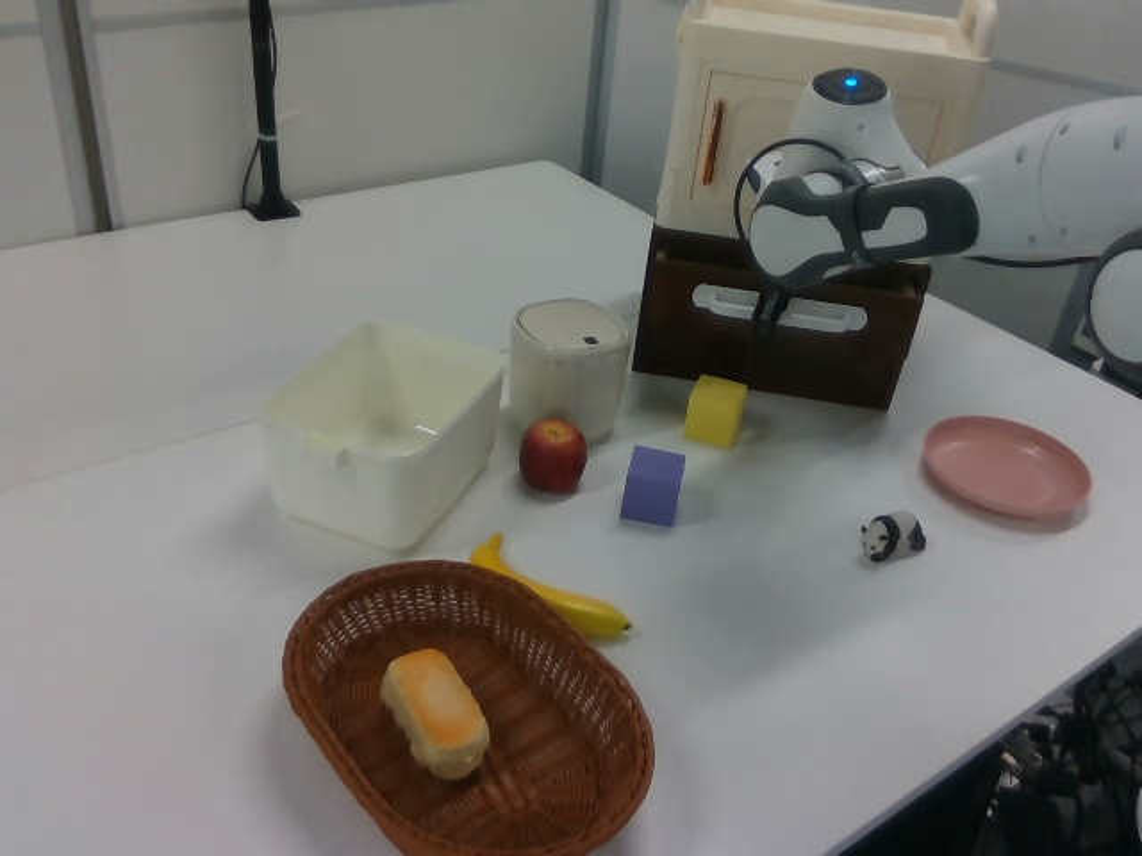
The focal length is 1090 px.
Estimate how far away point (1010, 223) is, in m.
0.797
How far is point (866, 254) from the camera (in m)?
0.897
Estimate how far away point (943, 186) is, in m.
0.818
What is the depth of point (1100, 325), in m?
0.671
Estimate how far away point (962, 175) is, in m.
0.811
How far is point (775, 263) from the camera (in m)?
0.985
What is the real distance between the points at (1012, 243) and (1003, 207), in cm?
3.0
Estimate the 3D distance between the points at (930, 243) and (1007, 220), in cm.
6.0
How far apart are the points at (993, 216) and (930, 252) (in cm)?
5.6
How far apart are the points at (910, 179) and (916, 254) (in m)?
0.059
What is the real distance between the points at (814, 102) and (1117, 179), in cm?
34.7
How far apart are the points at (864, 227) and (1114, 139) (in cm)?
20.9
